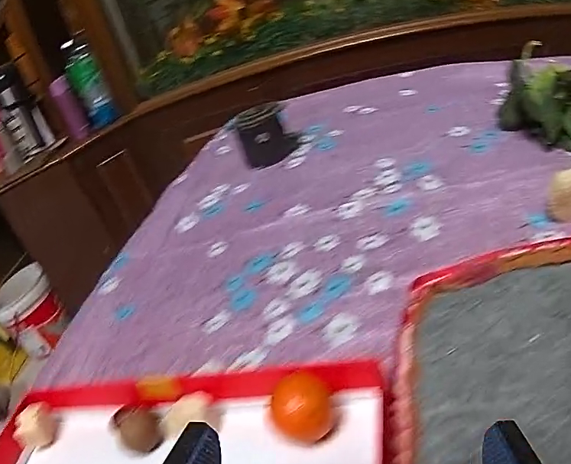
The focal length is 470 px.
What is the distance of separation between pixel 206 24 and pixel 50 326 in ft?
4.192

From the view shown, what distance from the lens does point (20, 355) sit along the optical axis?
1.850 metres

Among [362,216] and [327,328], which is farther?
[362,216]

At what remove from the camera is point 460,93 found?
22.09 inches

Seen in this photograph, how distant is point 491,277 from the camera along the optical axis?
256mm

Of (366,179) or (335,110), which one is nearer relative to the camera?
(366,179)

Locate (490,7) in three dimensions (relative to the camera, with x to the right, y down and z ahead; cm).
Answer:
(54.8, -66.5, 114.9)

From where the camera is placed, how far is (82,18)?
1293 millimetres

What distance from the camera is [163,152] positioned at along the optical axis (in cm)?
150.2

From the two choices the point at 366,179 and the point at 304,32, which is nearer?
the point at 366,179

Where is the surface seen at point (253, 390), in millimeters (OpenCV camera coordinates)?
(-19, 84, 244)

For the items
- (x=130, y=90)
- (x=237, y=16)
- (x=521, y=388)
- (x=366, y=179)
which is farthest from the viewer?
(x=130, y=90)

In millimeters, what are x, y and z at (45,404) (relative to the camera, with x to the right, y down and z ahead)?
(-179, 116, 295)

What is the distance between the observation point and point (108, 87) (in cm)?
140.2

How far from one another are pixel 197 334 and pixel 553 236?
0.841 feet

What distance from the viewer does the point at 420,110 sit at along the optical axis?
21.61 inches

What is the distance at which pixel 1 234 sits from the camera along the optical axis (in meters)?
1.926

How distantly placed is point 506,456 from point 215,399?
19.5 cm

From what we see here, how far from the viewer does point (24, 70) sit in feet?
5.155

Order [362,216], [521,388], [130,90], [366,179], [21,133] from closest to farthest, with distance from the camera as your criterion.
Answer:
1. [521,388]
2. [362,216]
3. [366,179]
4. [130,90]
5. [21,133]

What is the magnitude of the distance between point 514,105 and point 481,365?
311mm

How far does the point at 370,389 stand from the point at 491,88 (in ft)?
1.560

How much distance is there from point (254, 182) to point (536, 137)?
11.76 inches
